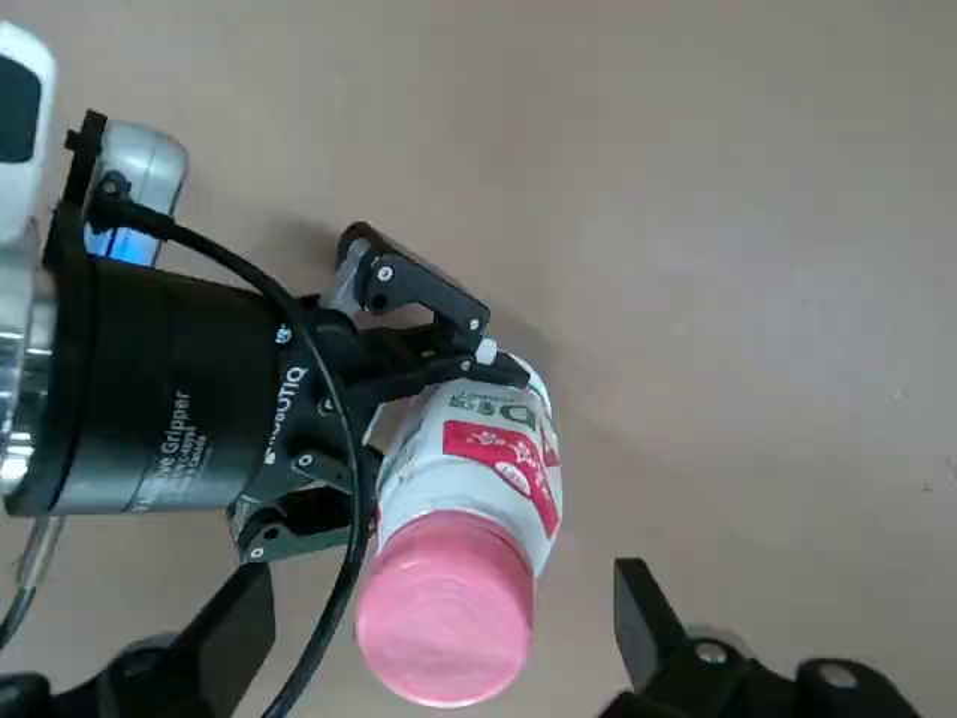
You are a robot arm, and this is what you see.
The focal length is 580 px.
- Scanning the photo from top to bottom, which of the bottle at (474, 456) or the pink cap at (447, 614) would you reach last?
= the pink cap
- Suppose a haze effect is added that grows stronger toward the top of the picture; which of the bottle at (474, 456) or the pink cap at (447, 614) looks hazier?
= the bottle
